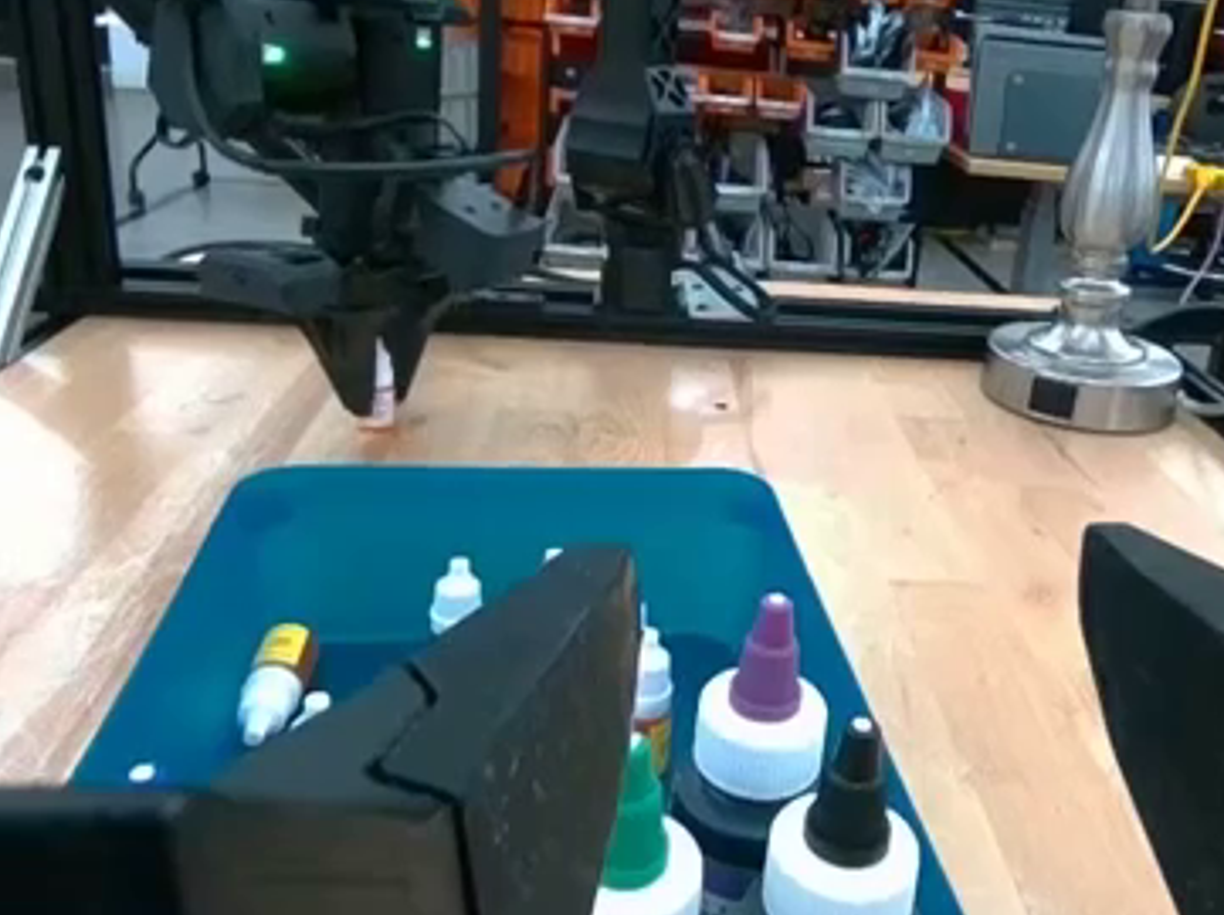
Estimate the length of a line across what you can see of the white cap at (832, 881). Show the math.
Physical span ≈ 2.7 cm
Opposite edges: (764, 870), (914, 895)
Apparent span = √((914 − 764)² + (895 − 870)²) = 152 px
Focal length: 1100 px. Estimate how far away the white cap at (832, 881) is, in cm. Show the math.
Distance from the camera = focal length × physical span / apparent span = 1100 × 2.7 / 152 = 19.5 cm
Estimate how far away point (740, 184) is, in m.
2.311
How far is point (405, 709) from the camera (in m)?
0.066
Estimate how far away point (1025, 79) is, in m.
2.180
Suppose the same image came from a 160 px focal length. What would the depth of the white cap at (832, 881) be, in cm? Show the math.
Distance from the camera = focal length × physical span / apparent span = 160 × 2.7 / 152 = 2.8 cm
